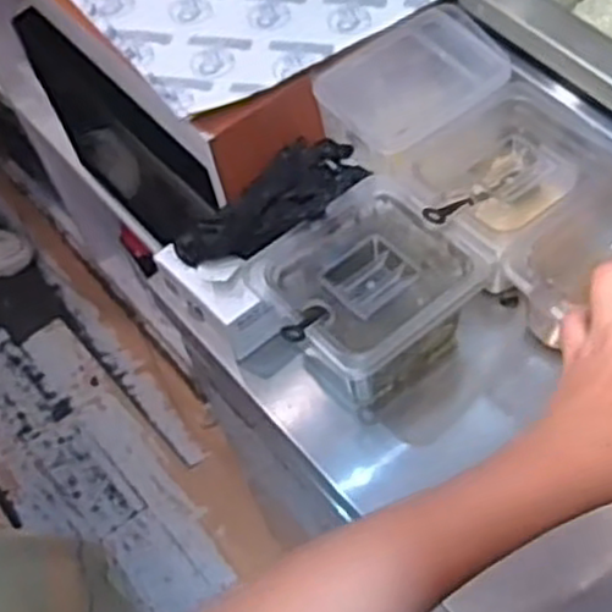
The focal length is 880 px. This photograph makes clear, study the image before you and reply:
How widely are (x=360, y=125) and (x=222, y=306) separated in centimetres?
22.0

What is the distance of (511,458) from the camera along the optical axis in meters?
0.394

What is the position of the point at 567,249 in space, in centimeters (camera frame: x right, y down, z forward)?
(24.3, -5.0, 81.6)

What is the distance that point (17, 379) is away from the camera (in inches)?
74.30

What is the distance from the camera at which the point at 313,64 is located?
0.883m

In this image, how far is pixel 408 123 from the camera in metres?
0.863

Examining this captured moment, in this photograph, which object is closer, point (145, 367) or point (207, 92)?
point (207, 92)

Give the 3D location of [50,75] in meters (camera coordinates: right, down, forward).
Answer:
(-0.337, -0.301, 1.264)

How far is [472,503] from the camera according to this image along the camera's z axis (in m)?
0.387

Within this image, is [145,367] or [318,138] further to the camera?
[145,367]

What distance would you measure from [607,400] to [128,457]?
1.443 m

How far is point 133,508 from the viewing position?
1659 mm

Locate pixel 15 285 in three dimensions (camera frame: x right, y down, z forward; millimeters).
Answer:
(-628, -36, 2003)

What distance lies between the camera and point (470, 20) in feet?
2.972

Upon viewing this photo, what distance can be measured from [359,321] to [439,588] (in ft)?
1.252

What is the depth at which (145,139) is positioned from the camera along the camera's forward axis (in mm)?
1044

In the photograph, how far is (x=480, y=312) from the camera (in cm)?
84.5

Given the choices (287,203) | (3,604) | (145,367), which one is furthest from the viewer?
(145,367)

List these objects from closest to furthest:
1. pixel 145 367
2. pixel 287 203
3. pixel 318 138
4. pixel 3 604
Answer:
pixel 287 203 < pixel 318 138 < pixel 3 604 < pixel 145 367

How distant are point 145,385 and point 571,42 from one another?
1.203m

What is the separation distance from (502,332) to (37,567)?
733 mm

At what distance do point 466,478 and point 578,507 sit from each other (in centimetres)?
5.2
